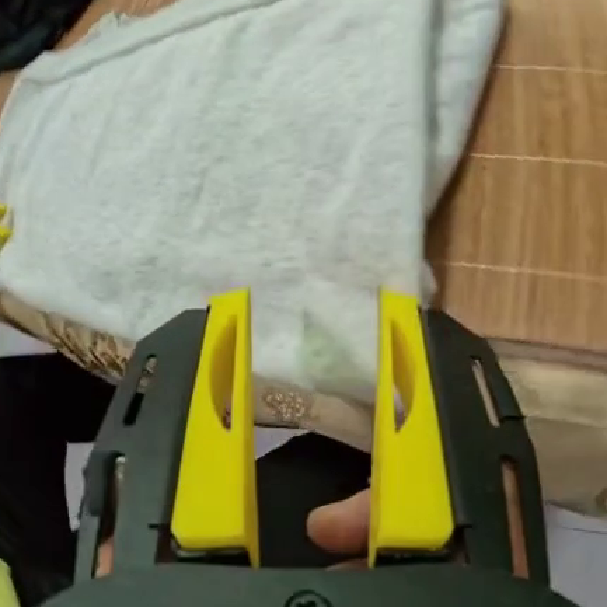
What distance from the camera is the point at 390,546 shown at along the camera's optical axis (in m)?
0.06

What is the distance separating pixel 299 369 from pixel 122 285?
0.577 ft

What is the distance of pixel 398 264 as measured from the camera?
0.626 feet

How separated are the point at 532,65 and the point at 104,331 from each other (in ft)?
1.32

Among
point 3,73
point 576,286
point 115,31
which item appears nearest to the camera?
point 576,286

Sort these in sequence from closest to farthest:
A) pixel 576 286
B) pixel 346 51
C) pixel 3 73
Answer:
pixel 576 286
pixel 346 51
pixel 3 73

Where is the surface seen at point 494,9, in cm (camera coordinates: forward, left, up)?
(20.4, -12.9, 20.4)

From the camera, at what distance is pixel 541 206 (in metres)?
0.20

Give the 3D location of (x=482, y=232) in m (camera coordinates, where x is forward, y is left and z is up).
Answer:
(0.214, -0.106, 0.043)

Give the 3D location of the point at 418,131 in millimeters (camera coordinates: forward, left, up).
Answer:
(188, -60, 91)

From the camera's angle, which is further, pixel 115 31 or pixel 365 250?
pixel 115 31

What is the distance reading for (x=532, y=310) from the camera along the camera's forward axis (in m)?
0.20

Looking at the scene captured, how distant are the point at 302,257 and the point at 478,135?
0.14 m

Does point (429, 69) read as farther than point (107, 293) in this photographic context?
No

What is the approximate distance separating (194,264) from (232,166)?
7.6 cm

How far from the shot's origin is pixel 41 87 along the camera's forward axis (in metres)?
0.48

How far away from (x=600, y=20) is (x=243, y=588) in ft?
1.21

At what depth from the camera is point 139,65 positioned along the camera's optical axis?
36.6cm

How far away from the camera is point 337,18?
0.25 metres

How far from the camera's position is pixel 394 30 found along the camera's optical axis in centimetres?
21.0

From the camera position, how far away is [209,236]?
0.884 ft

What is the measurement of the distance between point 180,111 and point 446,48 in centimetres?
22.2

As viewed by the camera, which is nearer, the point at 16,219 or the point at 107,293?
the point at 107,293
